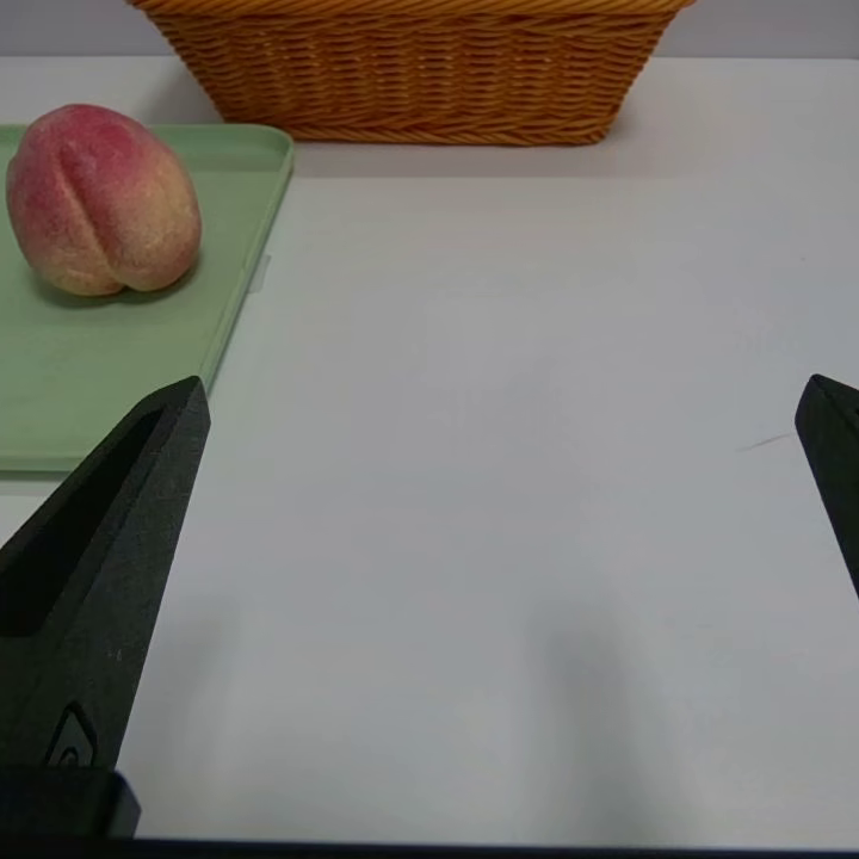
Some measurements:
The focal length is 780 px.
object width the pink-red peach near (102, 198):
7.0 cm
